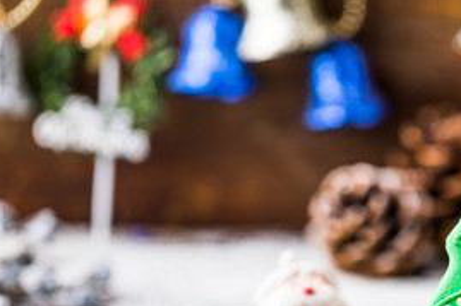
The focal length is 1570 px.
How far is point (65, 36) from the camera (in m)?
0.692
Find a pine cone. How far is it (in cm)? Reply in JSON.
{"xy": [374, 219], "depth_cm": 65.7}
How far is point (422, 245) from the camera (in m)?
0.657
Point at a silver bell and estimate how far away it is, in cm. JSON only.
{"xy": [278, 11], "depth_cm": 67.1}
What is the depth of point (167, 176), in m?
0.727
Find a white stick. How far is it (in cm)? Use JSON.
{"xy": [101, 159], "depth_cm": 71.9}
